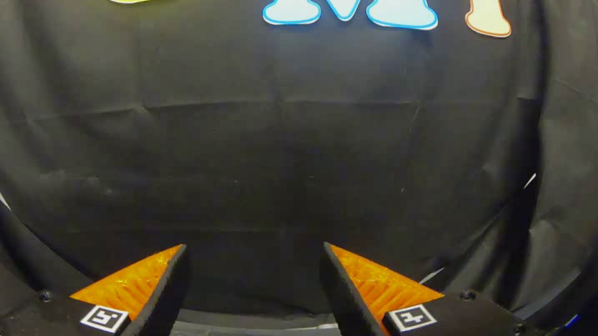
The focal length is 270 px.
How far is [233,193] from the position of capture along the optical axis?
610 mm

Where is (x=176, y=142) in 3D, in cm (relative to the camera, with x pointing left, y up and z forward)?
(26.1, 5.9, 54.0)

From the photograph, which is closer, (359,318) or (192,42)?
(359,318)

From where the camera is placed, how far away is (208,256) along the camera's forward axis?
2.223 feet

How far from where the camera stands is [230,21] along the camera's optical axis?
1.435 ft

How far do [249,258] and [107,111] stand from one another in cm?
55.6

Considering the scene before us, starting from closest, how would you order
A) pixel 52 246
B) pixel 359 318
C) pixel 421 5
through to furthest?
pixel 359 318, pixel 421 5, pixel 52 246

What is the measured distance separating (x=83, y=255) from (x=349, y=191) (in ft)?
2.525

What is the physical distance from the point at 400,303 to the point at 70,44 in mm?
708

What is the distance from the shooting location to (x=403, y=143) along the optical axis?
572mm

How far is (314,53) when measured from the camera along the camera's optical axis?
1.550 feet

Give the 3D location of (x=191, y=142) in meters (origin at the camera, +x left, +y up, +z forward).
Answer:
(0.227, 0.059, 0.544)

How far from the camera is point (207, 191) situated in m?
0.601

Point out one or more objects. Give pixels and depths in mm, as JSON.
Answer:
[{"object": "black cloth wall", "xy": [254, 149], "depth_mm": 563}]

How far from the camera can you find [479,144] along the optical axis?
0.605 m

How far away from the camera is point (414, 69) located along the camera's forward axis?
48.9 cm

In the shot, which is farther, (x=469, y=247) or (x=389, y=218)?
(x=469, y=247)

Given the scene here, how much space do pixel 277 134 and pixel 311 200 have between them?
198mm
